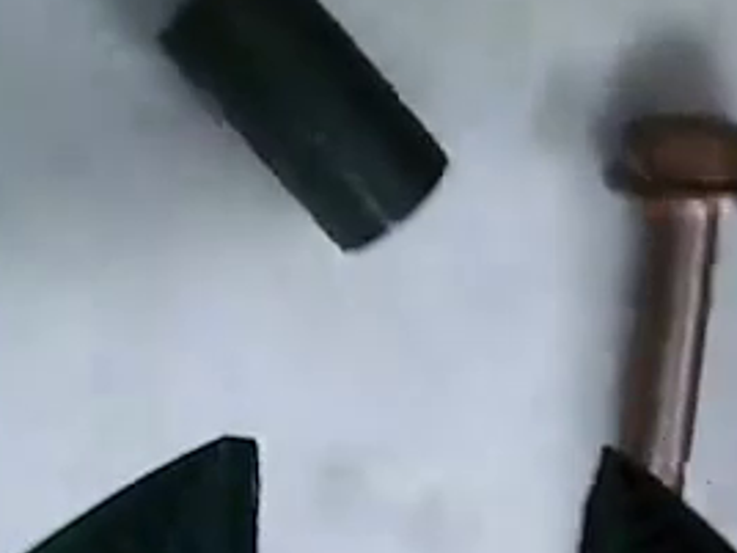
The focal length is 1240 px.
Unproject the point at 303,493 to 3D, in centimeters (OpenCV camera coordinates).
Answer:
(-0.9, 2.9, 16.4)

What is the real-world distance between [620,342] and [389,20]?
0.180 feet

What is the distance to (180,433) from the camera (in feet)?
0.519

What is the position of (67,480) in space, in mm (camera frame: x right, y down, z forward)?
(-38, 26, 155)

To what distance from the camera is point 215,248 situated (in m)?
0.156

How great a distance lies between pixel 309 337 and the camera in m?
0.161

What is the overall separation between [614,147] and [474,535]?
0.056m

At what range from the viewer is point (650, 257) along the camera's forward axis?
0.172m

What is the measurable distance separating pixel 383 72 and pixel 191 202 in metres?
0.029

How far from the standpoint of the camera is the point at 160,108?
0.151 meters

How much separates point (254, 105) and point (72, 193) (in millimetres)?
26

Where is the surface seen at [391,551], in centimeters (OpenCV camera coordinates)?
(0.3, 3.8, 16.8)

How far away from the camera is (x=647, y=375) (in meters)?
0.170

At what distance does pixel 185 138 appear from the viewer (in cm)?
15.3

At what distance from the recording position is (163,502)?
0.122 metres

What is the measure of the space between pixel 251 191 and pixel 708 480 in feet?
0.261

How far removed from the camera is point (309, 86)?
0.140 m

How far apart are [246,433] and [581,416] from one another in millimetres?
47
